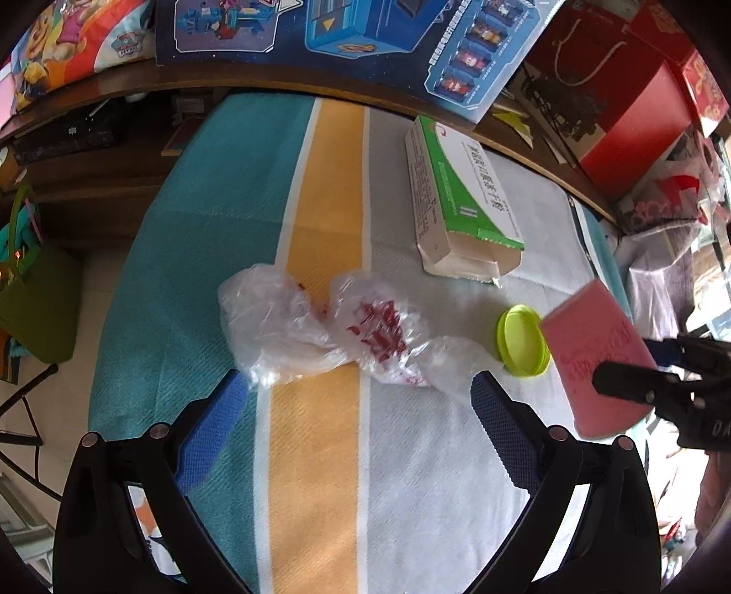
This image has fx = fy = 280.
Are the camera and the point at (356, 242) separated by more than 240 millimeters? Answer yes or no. No
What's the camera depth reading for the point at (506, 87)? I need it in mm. 495 millimeters
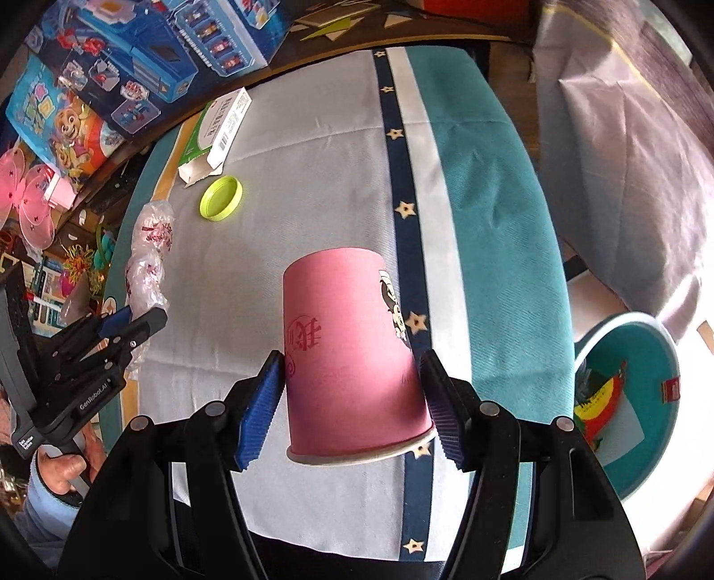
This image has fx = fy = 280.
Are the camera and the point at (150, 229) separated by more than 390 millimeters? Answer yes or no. No
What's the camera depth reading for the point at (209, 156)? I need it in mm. 263 millimeters
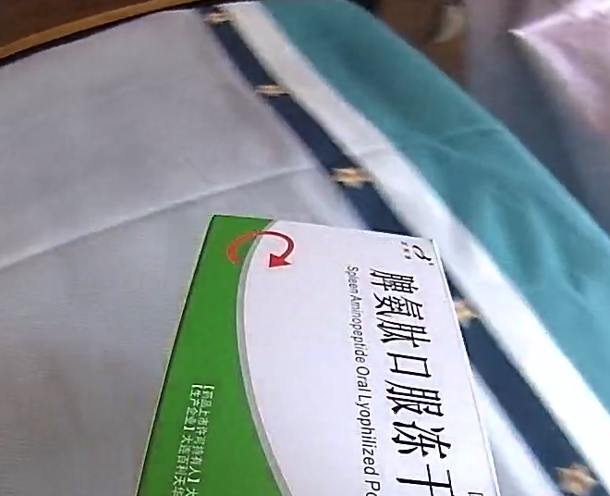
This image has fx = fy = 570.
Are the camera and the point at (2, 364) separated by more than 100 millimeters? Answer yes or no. Yes
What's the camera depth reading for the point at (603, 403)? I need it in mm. 220 millimeters
